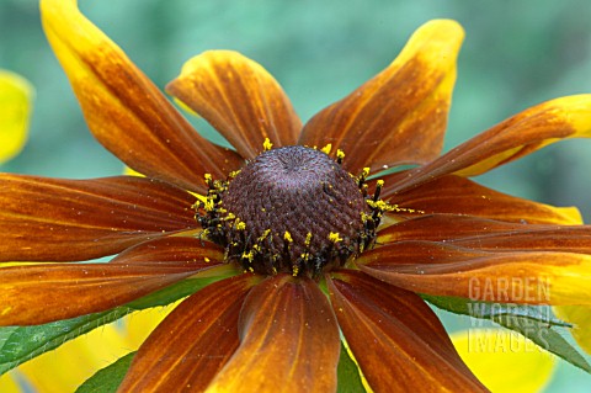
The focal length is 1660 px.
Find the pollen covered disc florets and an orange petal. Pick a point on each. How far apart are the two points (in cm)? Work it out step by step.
Pollen covered disc florets: pixel (291, 212), depth: about 19.5 cm
Orange petal: pixel (475, 202), depth: about 20.9 cm
Gap across the image: about 2.3 cm
Depth gap = 20.9 - 19.5 = 1.4 cm
Total distance = sqrt(gap across the image^2 + depth gap^2) = sqrt(2.3^2 + 1.4^2) = 2.7 cm
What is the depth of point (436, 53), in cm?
22.5
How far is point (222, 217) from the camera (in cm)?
20.0
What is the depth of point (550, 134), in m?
0.197
